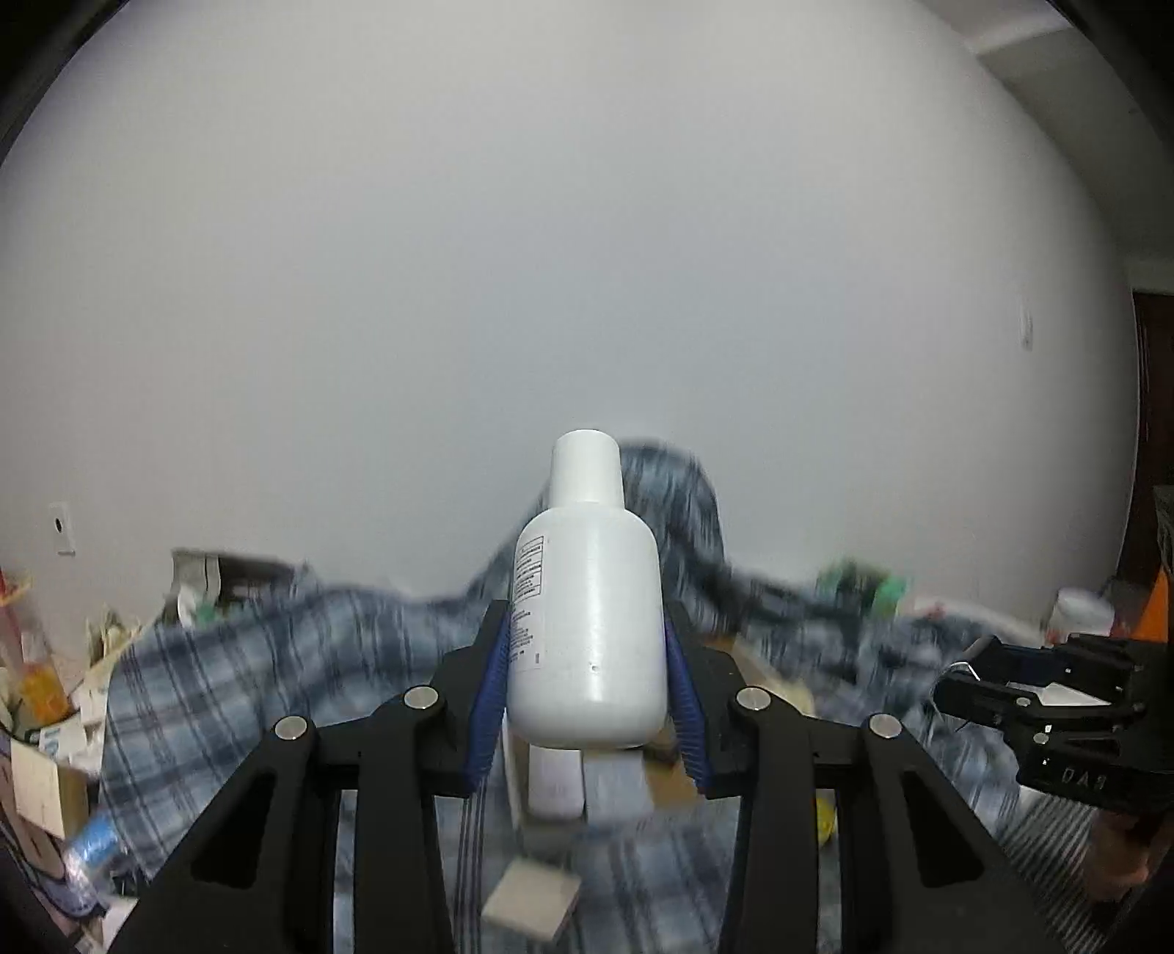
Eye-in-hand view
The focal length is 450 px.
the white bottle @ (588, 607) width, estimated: 37 millimeters.
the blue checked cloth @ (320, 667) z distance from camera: 320 millimeters.
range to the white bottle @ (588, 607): 101 millimeters.
